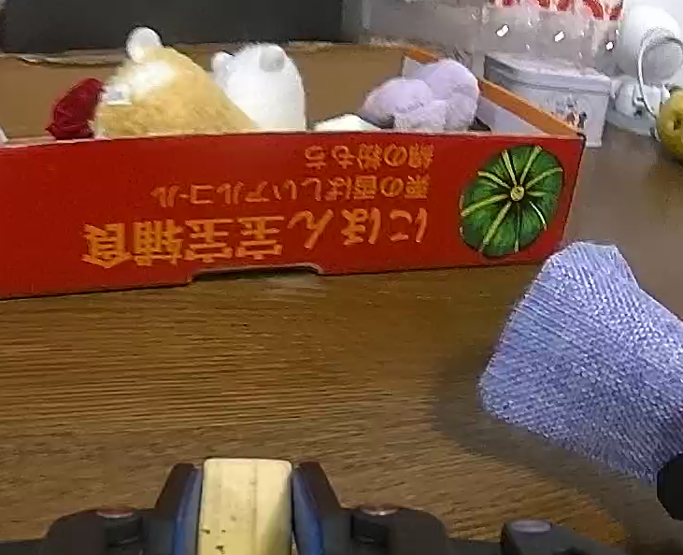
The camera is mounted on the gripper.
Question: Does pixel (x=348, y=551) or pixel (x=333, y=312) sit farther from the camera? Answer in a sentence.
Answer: That's pixel (x=333, y=312).

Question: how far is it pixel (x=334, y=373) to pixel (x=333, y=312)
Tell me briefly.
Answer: roughly 4.4 centimeters

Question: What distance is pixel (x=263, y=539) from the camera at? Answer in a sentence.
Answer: I'd say 12.7 centimeters.

